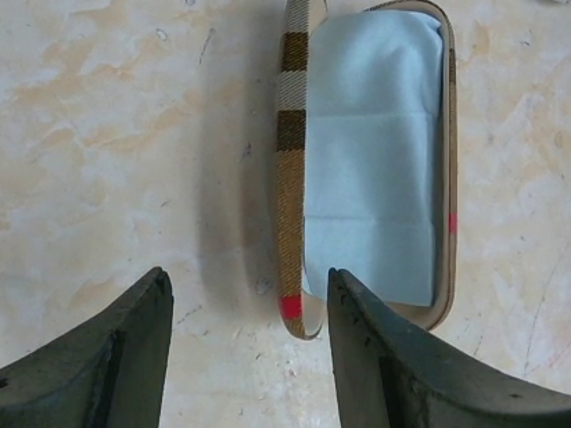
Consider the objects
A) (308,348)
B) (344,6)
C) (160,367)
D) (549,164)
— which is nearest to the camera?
(160,367)

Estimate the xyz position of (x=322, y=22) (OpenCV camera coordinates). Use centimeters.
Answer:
(1.8, -9.5, 27.1)

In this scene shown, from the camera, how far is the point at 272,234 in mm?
267

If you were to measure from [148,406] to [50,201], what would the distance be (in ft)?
0.469

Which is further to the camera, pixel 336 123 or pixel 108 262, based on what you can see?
pixel 336 123

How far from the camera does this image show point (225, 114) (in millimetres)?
263

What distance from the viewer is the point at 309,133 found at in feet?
0.882

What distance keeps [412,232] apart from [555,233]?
13.4 cm

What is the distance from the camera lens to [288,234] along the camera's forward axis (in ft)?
0.701

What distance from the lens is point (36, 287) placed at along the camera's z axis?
0.224m

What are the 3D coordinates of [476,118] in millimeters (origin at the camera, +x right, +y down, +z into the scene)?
(110, -55, 321)

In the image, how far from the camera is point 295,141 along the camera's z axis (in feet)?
0.712

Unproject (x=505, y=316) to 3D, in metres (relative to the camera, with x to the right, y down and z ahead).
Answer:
(0.125, 0.059, 0.318)

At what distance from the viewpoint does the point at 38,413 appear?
5.7cm

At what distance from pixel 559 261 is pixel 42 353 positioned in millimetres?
323

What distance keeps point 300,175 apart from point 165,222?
0.072 metres

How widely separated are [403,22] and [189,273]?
0.151 m

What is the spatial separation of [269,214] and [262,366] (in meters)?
0.074

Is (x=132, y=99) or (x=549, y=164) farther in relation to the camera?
(x=549, y=164)

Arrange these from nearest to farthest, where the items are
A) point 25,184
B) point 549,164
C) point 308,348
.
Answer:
point 25,184 < point 308,348 < point 549,164

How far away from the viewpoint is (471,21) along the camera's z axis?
0.325 meters

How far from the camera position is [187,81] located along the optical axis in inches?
10.11

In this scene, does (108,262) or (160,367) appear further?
(108,262)
